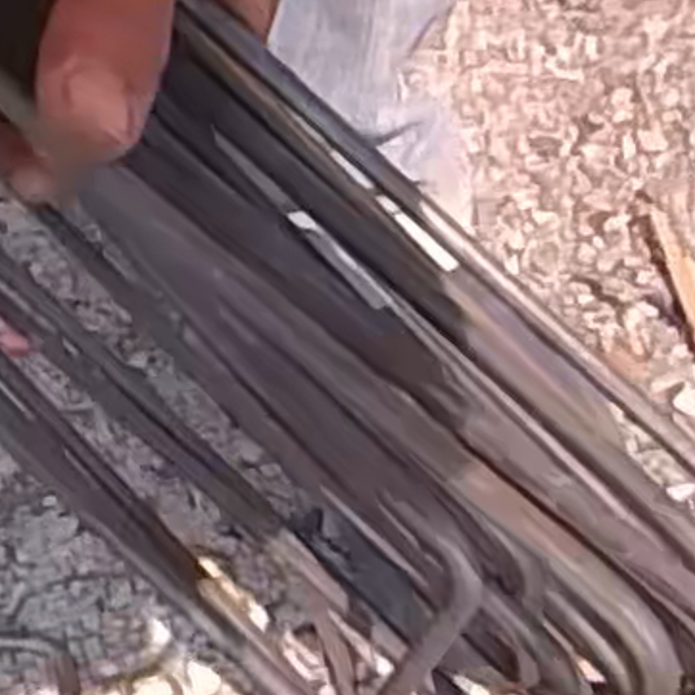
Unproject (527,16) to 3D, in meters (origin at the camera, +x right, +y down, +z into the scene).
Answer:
(0.090, -0.166, 0.698)

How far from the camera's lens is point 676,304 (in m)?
0.573

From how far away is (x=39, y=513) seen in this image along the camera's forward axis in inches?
21.16

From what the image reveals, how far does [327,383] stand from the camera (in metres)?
0.343

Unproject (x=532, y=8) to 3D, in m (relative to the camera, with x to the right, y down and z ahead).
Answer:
(0.093, -0.170, 0.700)

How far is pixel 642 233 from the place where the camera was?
0.606 metres

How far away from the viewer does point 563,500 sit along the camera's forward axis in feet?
0.984

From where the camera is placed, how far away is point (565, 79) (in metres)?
0.674

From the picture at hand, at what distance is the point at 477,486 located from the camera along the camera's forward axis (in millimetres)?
321

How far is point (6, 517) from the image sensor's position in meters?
0.538

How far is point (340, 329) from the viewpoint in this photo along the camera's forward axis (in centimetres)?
33.8

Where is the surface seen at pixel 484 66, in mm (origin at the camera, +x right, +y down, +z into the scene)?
(67, -138, 679)
